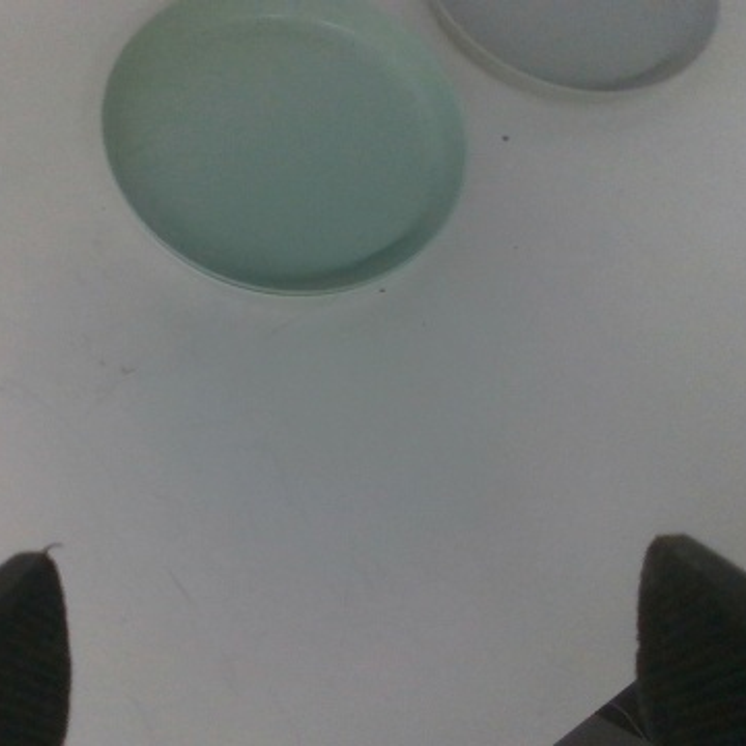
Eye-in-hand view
Q1. Camera view: the green bowl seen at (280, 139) left or right of the gripper?
[a] left
[b] right
A1. a

Q2. Looking down the gripper's axis, how far ahead of the tips is the green bowl?
[a] 398 mm
[b] 224 mm
A2. a

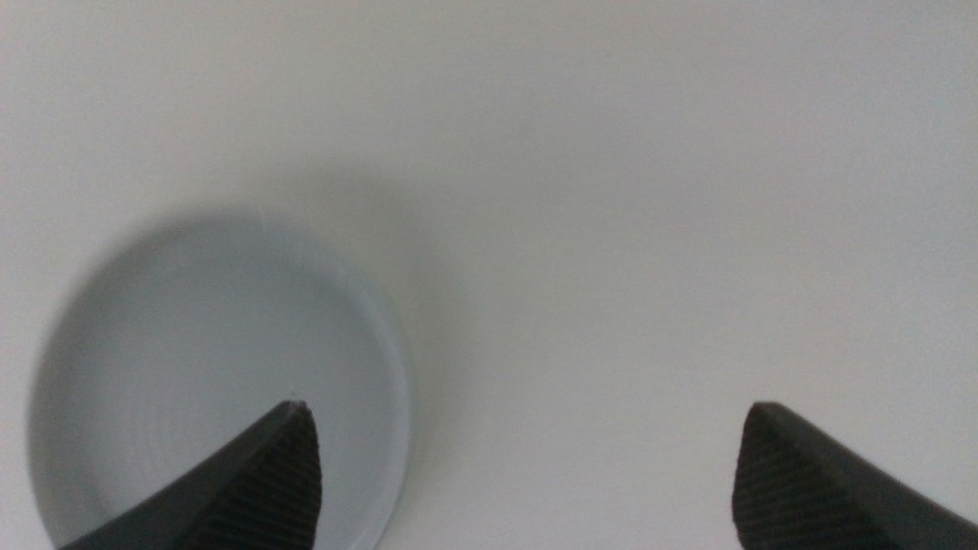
Q3. Camera view: the grey bowl seen at (214, 382) left or right of the gripper?
[a] right
[b] left
A3. b

Q4. Looking down the gripper's axis, how far ahead of the tips is the grey bowl seen at (214, 382)?
[a] 105 mm
[b] 354 mm
[c] 651 mm
[d] 192 mm
A4. d

